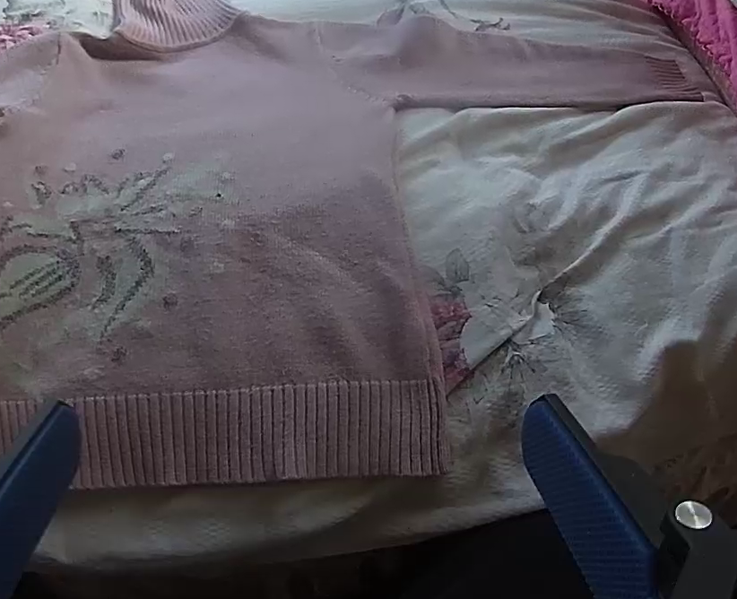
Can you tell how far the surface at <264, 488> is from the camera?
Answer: 40.1 centimeters
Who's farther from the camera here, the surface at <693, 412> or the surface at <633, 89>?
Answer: The surface at <633, 89>
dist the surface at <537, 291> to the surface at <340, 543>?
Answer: 27.3 centimeters
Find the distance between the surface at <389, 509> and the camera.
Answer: 42.3 centimeters
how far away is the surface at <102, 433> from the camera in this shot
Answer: 38.2 centimeters
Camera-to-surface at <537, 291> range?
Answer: 48.2 centimeters
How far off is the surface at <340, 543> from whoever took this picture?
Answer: 42.1 centimeters
